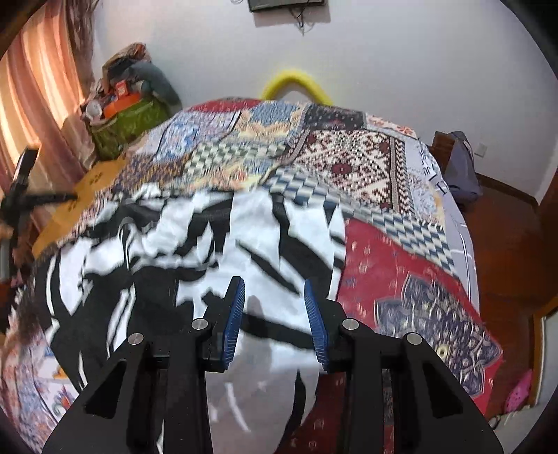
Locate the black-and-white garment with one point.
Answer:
[195, 244]

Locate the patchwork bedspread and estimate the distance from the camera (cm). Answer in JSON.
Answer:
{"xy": [366, 157], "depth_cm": 34.8}

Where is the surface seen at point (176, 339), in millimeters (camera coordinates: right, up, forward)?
(-35, -39, 66)

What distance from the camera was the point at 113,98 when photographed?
992 mm

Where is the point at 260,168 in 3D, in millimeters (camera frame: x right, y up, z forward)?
(-16, 84, 276)

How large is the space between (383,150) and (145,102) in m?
1.568

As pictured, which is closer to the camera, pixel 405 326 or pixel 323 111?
pixel 405 326

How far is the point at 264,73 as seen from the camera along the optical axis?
3.359 feet

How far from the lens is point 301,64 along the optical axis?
36.60 inches

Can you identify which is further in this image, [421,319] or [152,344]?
[421,319]

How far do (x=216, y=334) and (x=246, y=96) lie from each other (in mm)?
1438

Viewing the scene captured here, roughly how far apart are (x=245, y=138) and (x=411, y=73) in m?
1.073

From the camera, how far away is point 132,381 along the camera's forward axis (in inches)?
1.68

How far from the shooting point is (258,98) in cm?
116.9

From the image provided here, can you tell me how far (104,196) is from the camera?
0.429 meters

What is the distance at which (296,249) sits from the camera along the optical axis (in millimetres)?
166

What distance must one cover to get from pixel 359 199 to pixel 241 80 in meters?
1.249

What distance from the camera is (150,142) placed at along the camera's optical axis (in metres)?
0.542

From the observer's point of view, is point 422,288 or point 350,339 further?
point 422,288
